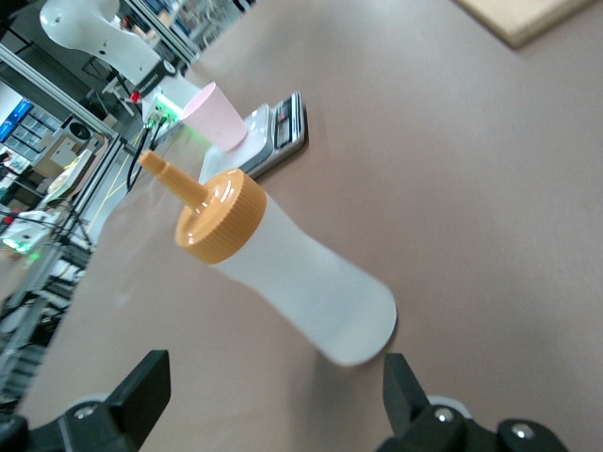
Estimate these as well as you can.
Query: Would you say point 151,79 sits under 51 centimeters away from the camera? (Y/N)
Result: N
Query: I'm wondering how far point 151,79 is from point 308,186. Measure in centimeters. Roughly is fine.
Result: 83 centimeters or so.
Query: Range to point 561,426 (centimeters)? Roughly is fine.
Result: Somewhere near 18 centimeters.
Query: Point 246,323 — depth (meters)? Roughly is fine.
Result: I'd estimate 0.37 meters.
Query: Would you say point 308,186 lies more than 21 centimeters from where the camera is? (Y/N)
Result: Y
